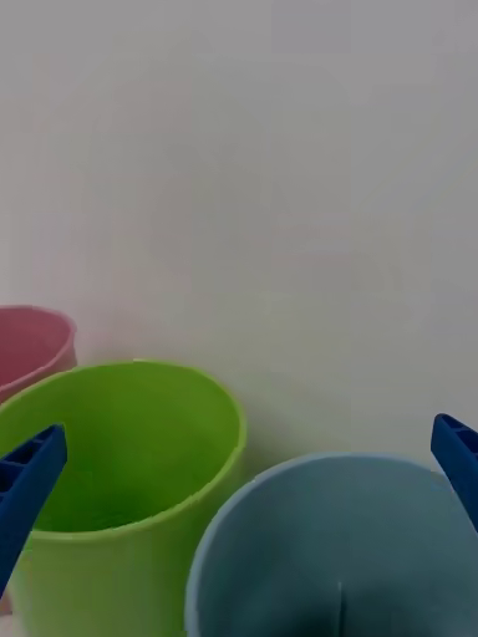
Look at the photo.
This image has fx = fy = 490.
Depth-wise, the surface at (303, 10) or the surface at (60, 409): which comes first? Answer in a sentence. The surface at (303, 10) is nearer.
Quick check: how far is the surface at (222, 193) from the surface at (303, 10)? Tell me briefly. Just about 0.136 m.
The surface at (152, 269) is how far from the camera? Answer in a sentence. The surface at (152, 269) sits about 0.441 m away.
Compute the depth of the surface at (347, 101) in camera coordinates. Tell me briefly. Close to 0.307 m.
